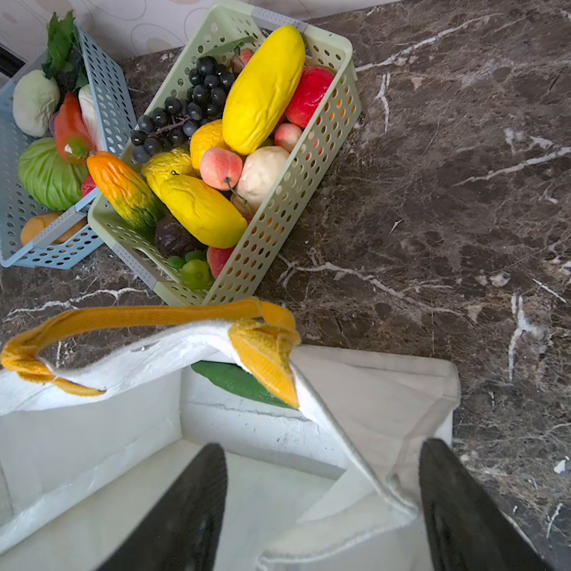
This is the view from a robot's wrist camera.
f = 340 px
Q1. Give the along-axis distance from the fingertip plane to the bag at (57, 452). I need it in inches. No need to be exact. Say it as you would aloud.
A1. four inches

Q2. Give the along-axis distance from the fingertip plane to the yellow handle at (265, 343). I need it in inches. No need to be exact. Say it as you would aloud.
A2. two inches

Q3. teleop check: sideways distance from claw to the yellow handle at (265, 343)? I need it in inches. No need to be exact. Say it as you would aloud.
A3. one inch to the left

Q4. Does aligning the hand with the bag at (57, 452) involve moving right? Yes or no?
A4. no

